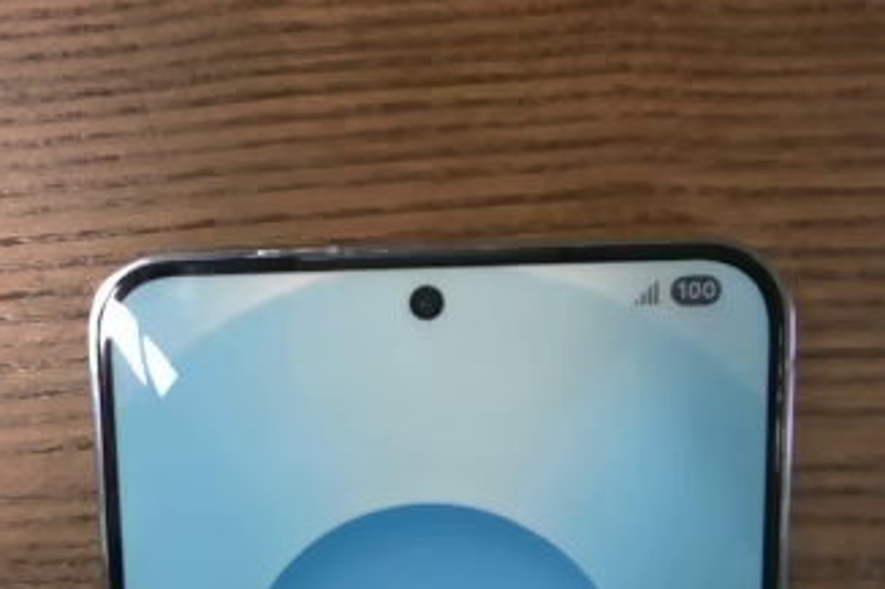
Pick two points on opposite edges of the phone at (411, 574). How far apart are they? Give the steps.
Actual size ~ 7.3 cm
Edges: (109, 574), (780, 574)
Size in the image = 780 - 109 = 671 px
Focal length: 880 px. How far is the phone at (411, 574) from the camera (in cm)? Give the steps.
Distance = focal length * actual size / size in the image = 880 * 7.3 / 671 = 9.6 cm
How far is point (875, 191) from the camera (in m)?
0.092
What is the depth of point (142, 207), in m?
0.099
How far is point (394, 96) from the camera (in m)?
0.095
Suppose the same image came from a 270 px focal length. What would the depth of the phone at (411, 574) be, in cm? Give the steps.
Distance = focal length * actual size / size in the image = 270 * 7.3 / 671 = 2.9 cm
